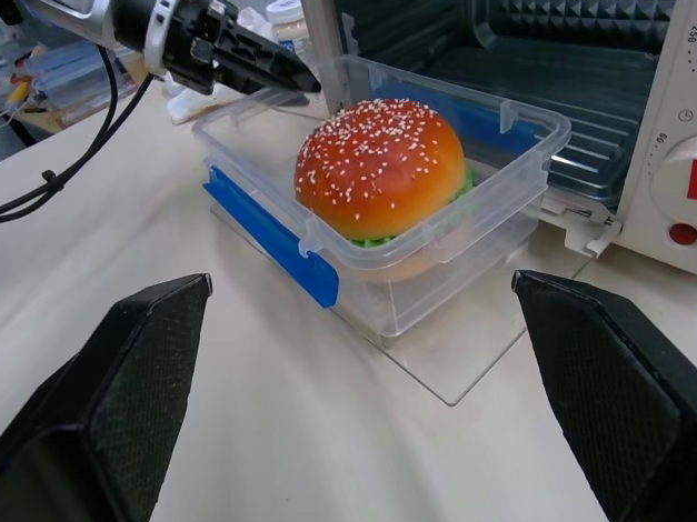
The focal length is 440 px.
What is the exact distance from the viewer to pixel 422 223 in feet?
0.60

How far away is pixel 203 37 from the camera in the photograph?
0.29m

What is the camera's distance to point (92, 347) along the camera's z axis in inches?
2.61

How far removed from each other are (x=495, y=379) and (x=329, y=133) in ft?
0.49

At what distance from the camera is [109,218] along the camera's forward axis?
41.7 cm

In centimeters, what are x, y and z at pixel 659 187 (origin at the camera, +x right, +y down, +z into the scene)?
(14.2, -3.4, 20.0)

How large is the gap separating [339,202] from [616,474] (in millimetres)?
162

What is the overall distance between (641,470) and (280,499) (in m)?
0.17

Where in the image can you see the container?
(439, 271)

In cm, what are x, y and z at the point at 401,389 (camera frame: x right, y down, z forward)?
(2.7, 6.5, 22.6)

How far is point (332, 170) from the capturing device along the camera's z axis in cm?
21.5

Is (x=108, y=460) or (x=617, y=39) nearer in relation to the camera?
(x=108, y=460)

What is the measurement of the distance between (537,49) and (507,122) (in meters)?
0.22

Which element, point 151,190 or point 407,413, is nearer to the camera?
point 407,413

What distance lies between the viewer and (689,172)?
7.32 inches

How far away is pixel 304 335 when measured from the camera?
0.27 metres

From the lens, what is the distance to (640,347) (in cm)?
6.5

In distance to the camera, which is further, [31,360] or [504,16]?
[504,16]
